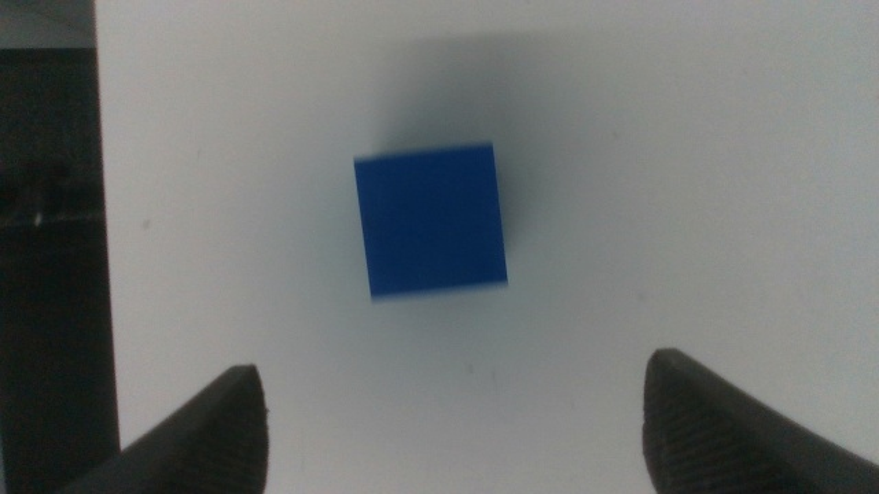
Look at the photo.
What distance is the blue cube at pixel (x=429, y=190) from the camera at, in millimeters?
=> Roughly 215mm
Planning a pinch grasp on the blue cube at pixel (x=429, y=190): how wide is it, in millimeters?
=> Roughly 48mm
